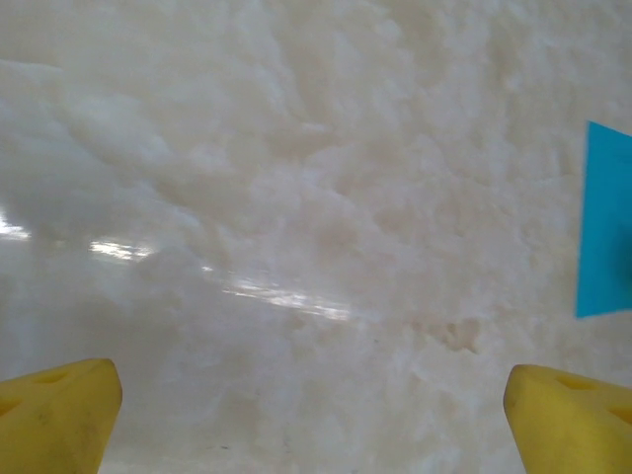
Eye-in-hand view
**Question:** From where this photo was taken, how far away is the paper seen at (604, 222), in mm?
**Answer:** 405 mm.

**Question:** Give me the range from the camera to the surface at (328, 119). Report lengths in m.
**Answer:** 0.22 m.

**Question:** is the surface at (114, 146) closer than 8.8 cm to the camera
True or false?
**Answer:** False.

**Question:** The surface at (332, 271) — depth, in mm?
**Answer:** 226 mm.

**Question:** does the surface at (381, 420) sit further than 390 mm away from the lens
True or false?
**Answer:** False.

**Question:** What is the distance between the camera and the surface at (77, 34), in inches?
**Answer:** 6 in.

